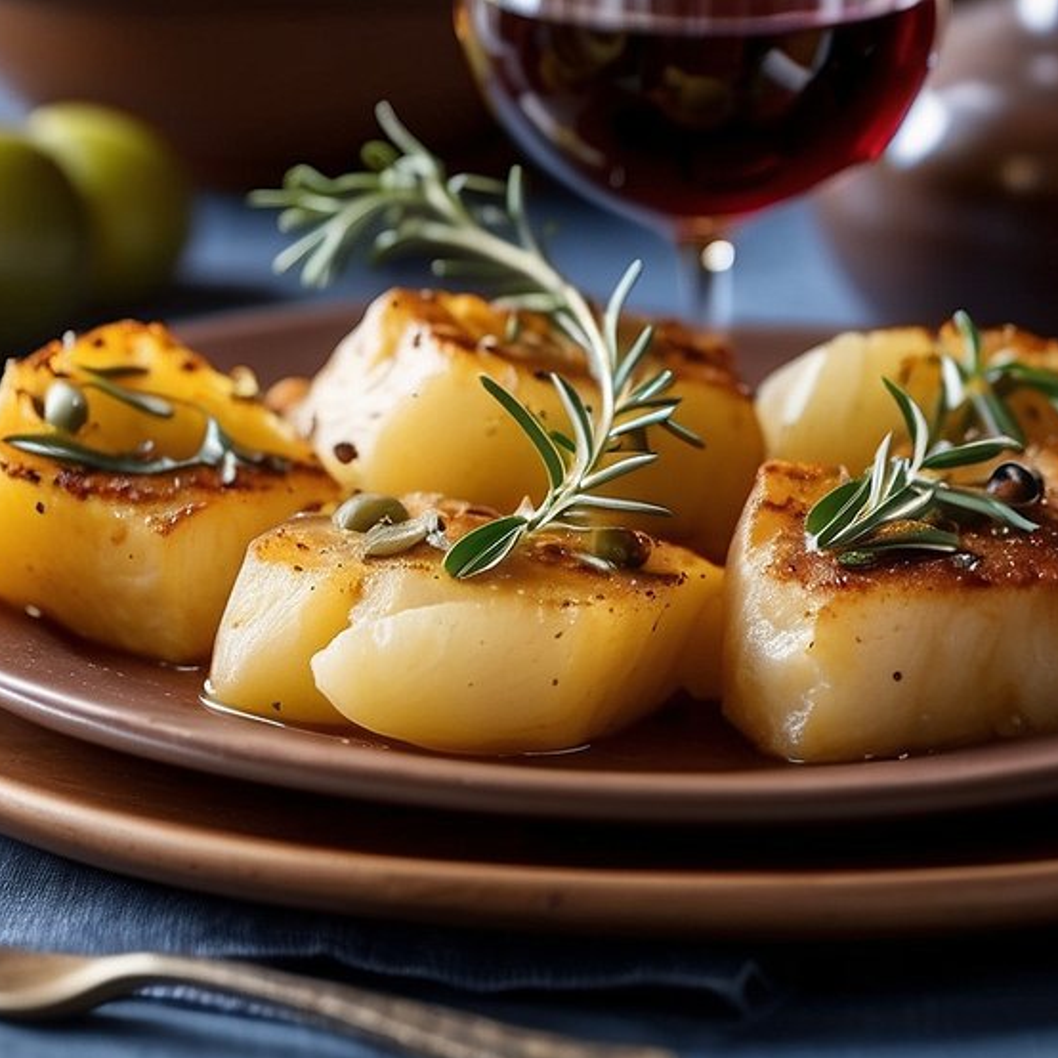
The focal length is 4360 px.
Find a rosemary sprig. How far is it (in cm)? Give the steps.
Location: (512, 275)
Opposite edges: (363, 148), (654, 510)
Size in the image = √((654 - 363)² + (510 - 148)²) = 464 px
Actual size ≈ 9.3 cm
Depth = focal length · actual size / size in the image = 4360 · 9.3 / 464 = 87.4 cm
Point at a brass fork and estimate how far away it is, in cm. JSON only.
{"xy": [142, 971], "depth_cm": 71.1}
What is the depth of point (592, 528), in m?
0.78
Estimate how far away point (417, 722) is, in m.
0.74
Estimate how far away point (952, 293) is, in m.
1.06
